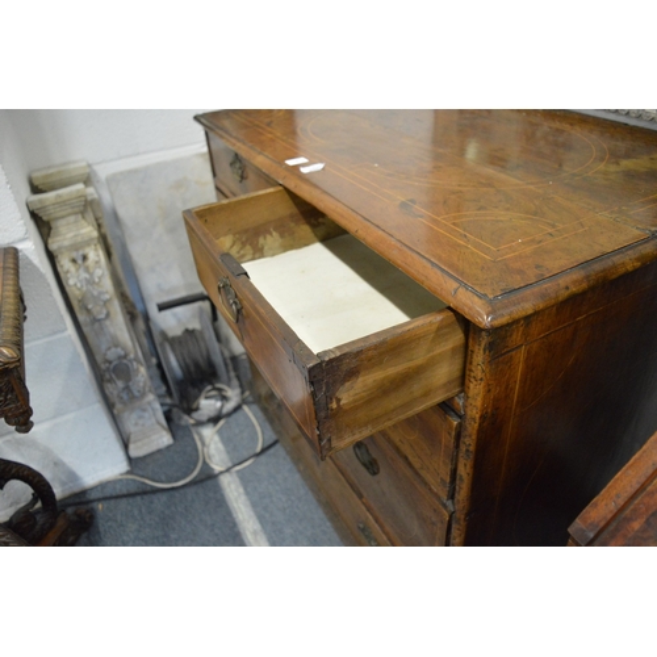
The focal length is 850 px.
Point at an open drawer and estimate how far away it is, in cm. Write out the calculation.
Pixel: (326, 316)
Endpoints: (197, 208), (426, 407)
Size in pixels = √((426 − 197)² + (407 − 208)²) = 303 px
True size ≈ 46.1 cm
Depth = focal length × true size / size in pixels = 850 × 46.1 / 303 = 129.3 cm
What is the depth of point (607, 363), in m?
1.28
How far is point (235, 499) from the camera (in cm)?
184.1
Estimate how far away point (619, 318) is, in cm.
123.9
